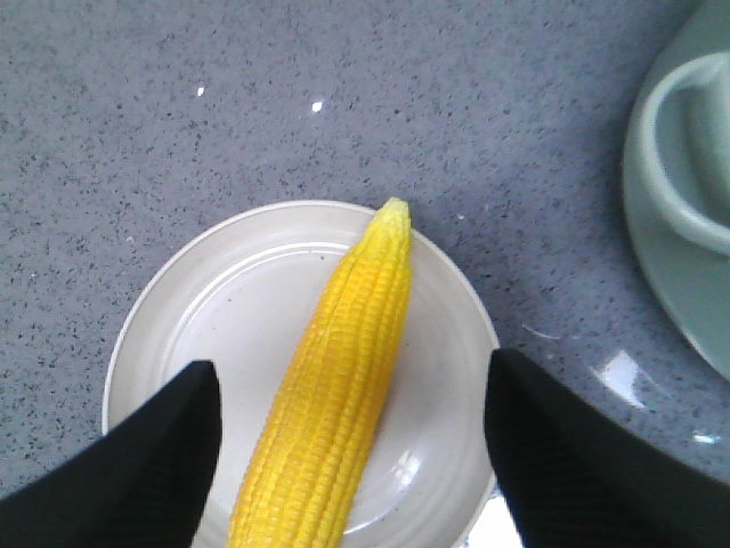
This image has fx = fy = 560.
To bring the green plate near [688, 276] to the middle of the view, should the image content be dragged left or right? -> Left.
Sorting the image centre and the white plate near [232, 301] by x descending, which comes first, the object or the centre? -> The centre.
